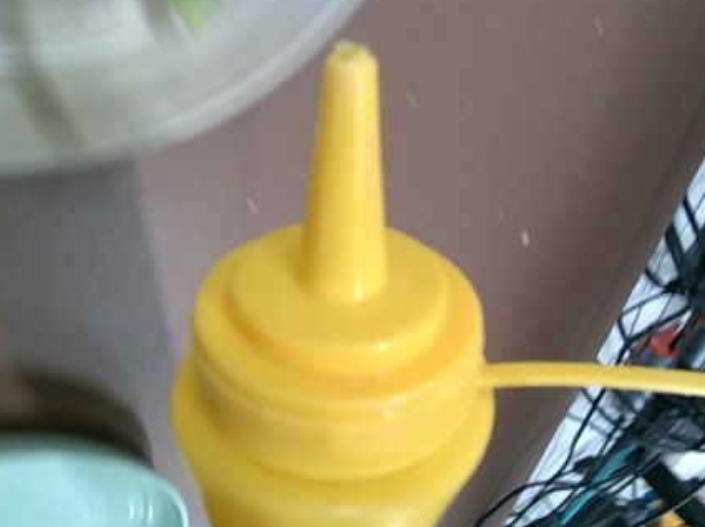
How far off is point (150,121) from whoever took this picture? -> Approx. 7.1 in.
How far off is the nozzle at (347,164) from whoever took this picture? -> Approx. 3.2 in.
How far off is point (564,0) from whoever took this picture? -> Approx. 10.3 in.
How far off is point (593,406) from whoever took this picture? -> Approx. 23.1 in.
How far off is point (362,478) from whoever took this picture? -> Approx. 3.5 in.
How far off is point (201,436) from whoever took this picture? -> Approx. 3.7 in.
